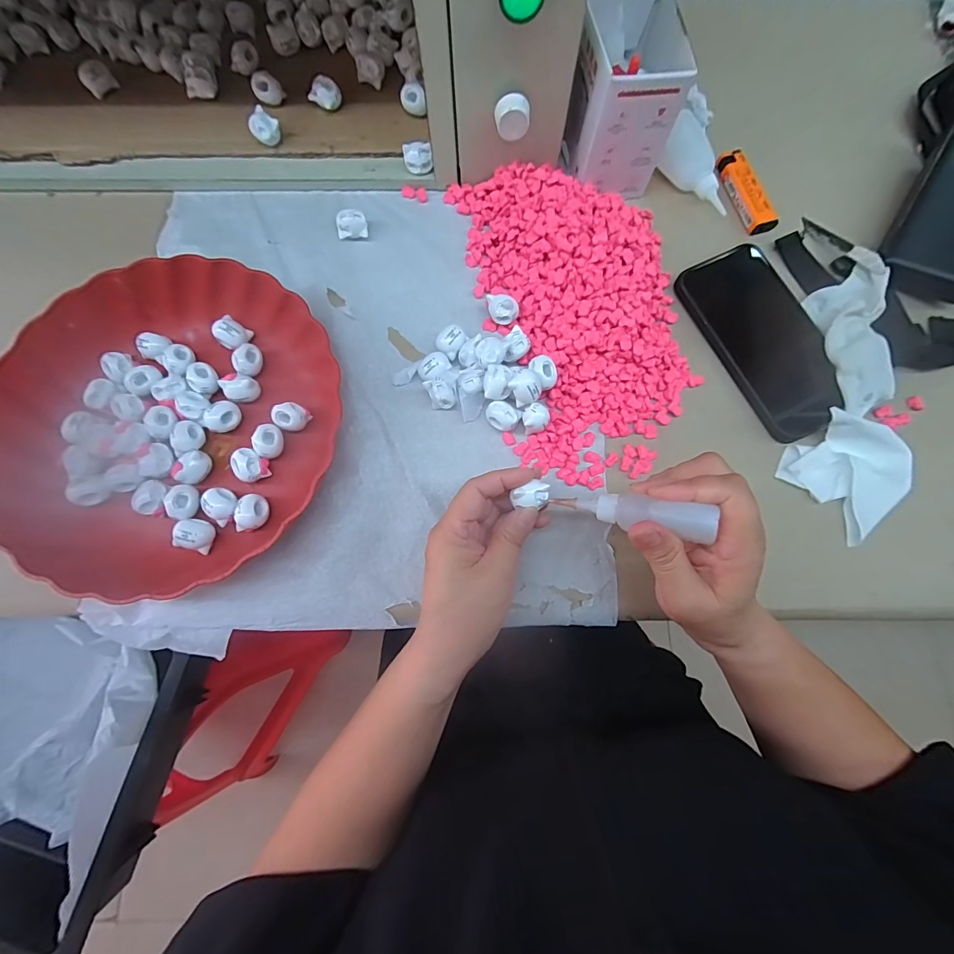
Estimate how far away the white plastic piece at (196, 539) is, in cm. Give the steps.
Endpoints: (171, 536), (215, 536)
True size ≈ 3.2 cm
Size in the image = 215 - 171 = 44 px
Focal length ≈ 420 px
Distance from the camera = focal length × true size / size in the image = 420 × 3.2 / 44 = 30.5 cm
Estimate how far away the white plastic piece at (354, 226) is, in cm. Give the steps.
Endpoints: (335, 224), (368, 224)
True size ≈ 2.8 cm
Size in the image = 368 - 335 = 33 px
Distance from the camera = focal length × true size / size in the image = 420 × 2.8 / 33 = 35.6 cm
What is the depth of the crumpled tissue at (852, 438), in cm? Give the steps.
Endpoints: (888, 269), (846, 542)
True size ≈ 20.9 cm
Size in the image = √((888 - 846)² + (542 - 269)²) = 276 px
Distance from the camera = focal length × true size / size in the image = 420 × 20.9 / 276 = 31.8 cm
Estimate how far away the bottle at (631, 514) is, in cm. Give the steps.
Endpoints: (551, 499), (718, 530)
True size ≈ 9.8 cm
Size in the image = √((718 - 551)² + (530 - 499)²) = 170 px
Distance from the camera = focal length × true size / size in the image = 420 × 9.8 / 170 = 24.2 cm
